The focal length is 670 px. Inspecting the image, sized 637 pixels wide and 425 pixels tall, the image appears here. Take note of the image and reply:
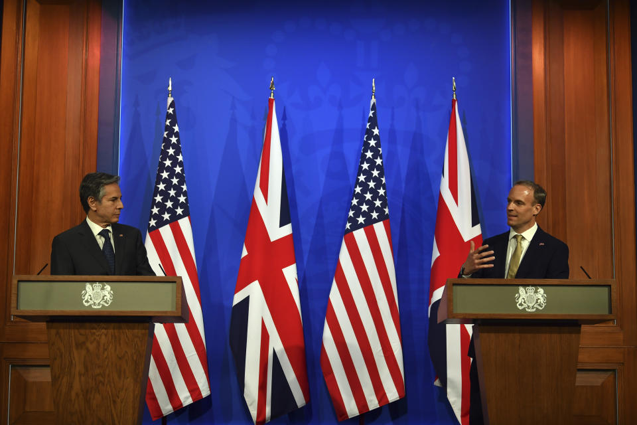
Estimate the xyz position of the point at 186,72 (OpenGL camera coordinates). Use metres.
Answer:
(-0.97, 1.04, -4.95)

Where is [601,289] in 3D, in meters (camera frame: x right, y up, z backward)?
(1.17, -0.32, -2.78)

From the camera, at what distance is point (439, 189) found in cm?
476

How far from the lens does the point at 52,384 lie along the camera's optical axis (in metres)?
2.90

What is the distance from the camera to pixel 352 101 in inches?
194

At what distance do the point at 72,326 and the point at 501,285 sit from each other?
1.85 m

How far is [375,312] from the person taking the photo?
4391 mm

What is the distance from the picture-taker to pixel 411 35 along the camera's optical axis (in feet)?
16.4

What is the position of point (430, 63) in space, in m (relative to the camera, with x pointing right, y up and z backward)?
(0.83, 1.10, -4.95)

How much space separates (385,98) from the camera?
4.92m

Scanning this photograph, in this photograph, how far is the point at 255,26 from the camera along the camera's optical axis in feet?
16.4

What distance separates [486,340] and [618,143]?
8.22ft

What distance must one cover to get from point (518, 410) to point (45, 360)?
321 cm

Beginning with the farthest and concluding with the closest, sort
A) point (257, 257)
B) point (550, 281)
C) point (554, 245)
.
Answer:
1. point (257, 257)
2. point (554, 245)
3. point (550, 281)

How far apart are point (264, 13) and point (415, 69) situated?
120 cm

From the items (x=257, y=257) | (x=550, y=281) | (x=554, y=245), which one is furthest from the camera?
(x=257, y=257)

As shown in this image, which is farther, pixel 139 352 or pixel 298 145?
pixel 298 145

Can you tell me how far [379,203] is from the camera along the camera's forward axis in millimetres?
4520

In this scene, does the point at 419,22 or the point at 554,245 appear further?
the point at 419,22

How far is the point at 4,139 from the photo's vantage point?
4.68 metres

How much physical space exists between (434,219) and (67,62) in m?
2.87

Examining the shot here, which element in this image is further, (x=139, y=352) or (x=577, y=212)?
(x=577, y=212)

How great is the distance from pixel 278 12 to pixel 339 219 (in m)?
1.63
